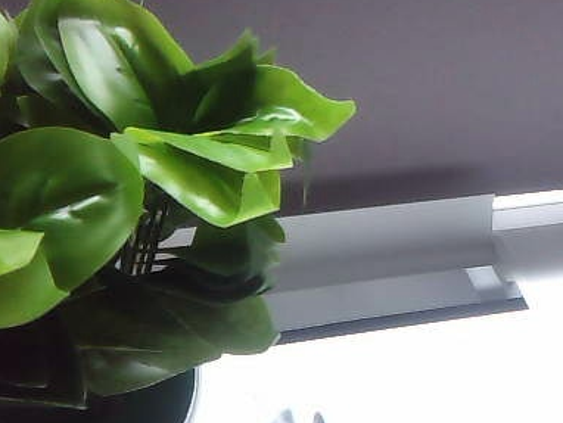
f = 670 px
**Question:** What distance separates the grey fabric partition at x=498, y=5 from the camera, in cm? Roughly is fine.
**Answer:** roughly 53 cm

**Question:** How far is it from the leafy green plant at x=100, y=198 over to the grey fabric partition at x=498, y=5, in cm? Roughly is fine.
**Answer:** roughly 43 cm

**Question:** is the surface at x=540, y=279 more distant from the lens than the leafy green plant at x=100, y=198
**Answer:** yes

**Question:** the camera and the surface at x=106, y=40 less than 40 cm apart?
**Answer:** yes

